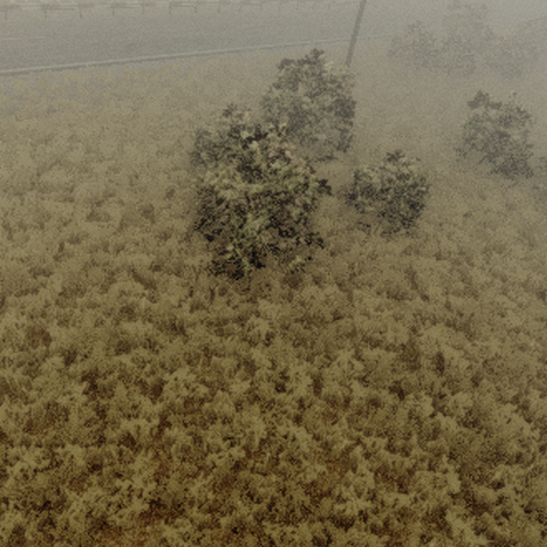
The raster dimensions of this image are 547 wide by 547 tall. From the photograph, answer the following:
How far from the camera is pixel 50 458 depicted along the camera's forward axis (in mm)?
8432

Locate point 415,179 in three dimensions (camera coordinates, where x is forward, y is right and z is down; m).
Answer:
(14.35, 3.92, -2.65)

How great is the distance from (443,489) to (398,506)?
77cm

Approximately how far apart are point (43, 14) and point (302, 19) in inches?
687

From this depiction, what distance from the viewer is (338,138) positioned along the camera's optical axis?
19.5 meters

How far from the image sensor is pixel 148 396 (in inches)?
383

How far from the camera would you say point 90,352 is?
385 inches

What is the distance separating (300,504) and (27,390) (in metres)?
4.80

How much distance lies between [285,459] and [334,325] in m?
2.87

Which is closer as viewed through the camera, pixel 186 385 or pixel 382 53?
pixel 186 385

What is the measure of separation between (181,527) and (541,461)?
20.3 ft

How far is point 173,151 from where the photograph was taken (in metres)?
17.2

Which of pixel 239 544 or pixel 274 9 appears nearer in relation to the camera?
pixel 239 544

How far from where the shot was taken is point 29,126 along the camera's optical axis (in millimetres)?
16190

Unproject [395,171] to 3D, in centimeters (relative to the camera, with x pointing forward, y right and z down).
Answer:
(1378, 324, -277)

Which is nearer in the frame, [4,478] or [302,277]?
[4,478]

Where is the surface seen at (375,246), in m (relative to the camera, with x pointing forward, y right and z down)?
(14.36, 2.77, -0.83)

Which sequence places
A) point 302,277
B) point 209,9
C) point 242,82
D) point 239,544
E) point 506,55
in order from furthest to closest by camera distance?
point 209,9 > point 506,55 > point 242,82 > point 302,277 > point 239,544

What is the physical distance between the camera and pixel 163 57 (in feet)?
80.0

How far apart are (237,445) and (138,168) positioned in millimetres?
9365

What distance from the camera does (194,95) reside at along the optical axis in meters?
21.0

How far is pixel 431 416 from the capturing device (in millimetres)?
10336

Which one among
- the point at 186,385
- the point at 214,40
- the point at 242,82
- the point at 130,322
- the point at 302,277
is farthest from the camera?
the point at 214,40
